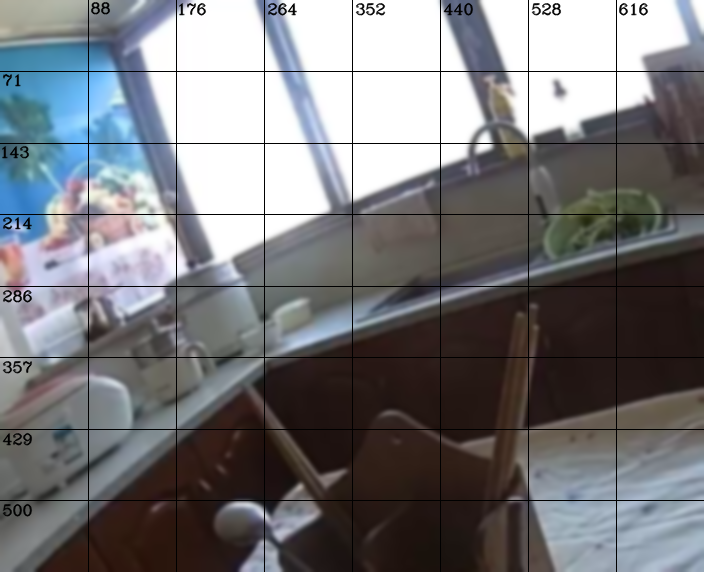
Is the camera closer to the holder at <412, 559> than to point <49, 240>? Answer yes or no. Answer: Yes.
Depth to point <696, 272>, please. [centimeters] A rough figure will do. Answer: 114 cm.
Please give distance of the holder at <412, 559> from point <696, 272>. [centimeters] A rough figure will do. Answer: 106 cm.
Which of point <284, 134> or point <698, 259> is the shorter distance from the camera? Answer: Point <698, 259>.
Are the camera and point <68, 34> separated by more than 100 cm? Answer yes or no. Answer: Yes.
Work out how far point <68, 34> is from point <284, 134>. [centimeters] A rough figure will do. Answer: 105 cm.
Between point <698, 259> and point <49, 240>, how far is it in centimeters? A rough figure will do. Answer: 193 cm.
